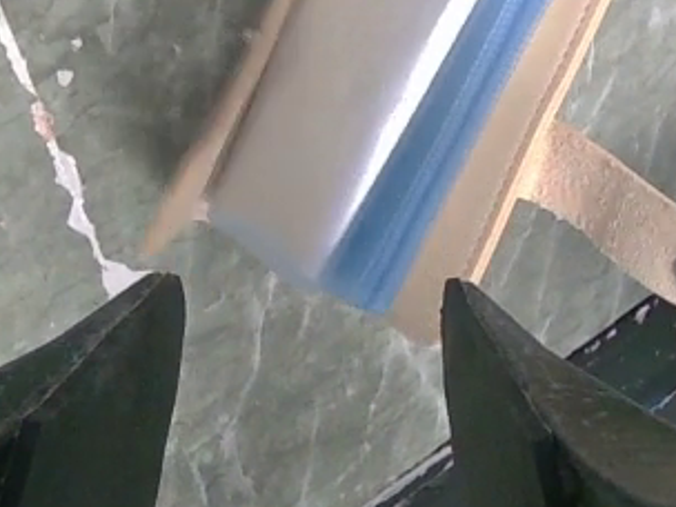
The tan leather-like folding card holder at pixel (561, 30) and the point at (190, 63) are 10 cm apart.
The camera sees the point at (190, 63) at a depth of 23 cm.
The nearer to the camera, of the blue-and-silver credit card at pixel (361, 85) and the point at (78, 494), is the point at (78, 494).
Between the tan leather-like folding card holder at pixel (561, 30) and the point at (225, 43), the one closer to the camera is the tan leather-like folding card holder at pixel (561, 30).
The point at (78, 494) and the blue-and-silver credit card at pixel (361, 85) are 13 cm apart.
The point at (623, 114) lies at a distance from the point at (436, 261) of about 17 cm.
